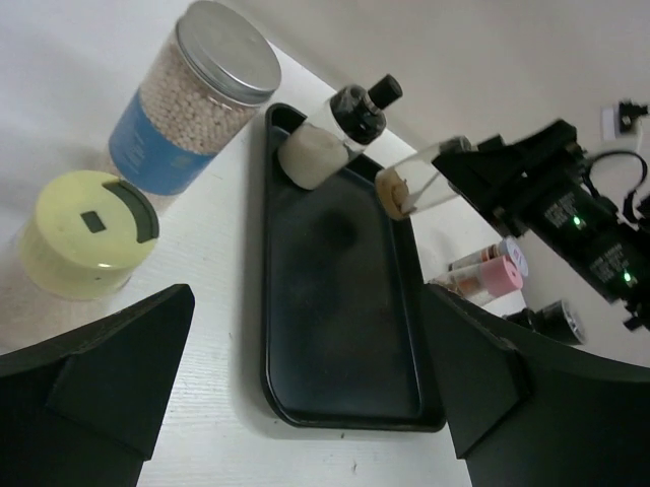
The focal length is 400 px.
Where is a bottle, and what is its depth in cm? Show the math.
Position in the image: (335, 134)
Edges: (288, 176), (395, 81)
Size in pixels = √((395 − 288)² + (176 − 81)²) = 143 px
Real size ≈ 14.3 cm
Depth = focal length × real size ÷ size in pixels = 400 × 14.3 ÷ 143 = 40.0 cm
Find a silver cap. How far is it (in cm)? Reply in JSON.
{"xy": [226, 51], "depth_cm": 19.9}
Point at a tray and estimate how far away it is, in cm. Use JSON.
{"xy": [346, 362], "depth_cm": 37.6}
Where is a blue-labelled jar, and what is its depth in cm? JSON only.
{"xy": [213, 75], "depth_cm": 19.3}
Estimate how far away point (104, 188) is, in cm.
16.7
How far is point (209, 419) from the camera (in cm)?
26.5
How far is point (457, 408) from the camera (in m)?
0.111
